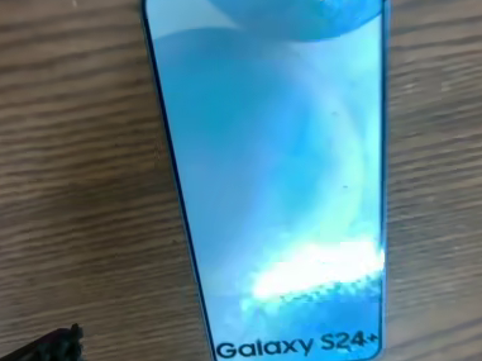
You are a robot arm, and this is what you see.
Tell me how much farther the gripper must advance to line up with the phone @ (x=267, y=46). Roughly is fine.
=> 7 centimetres
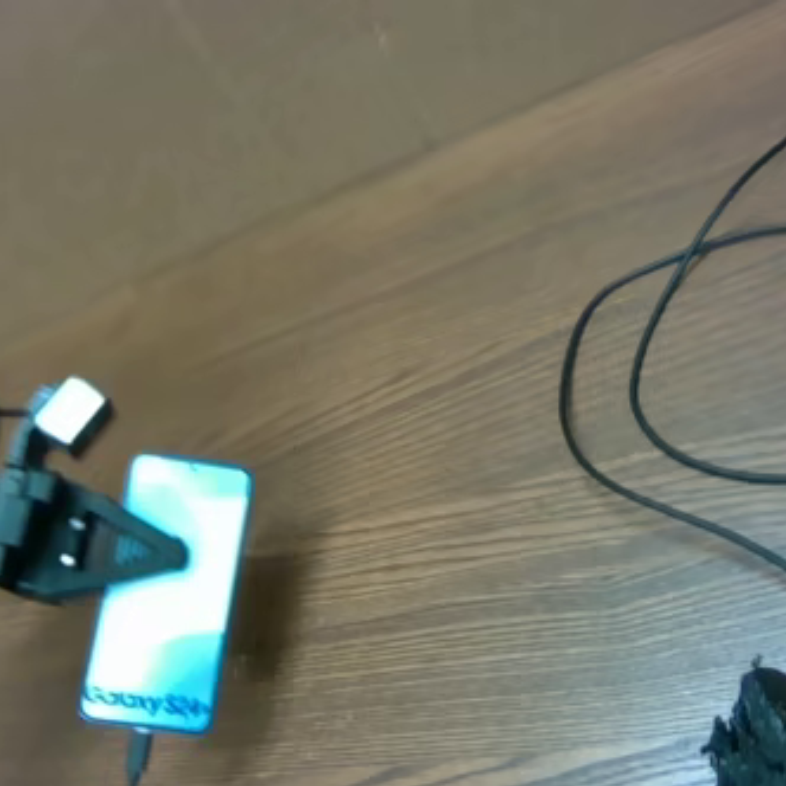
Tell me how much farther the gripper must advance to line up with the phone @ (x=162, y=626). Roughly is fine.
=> 29 centimetres
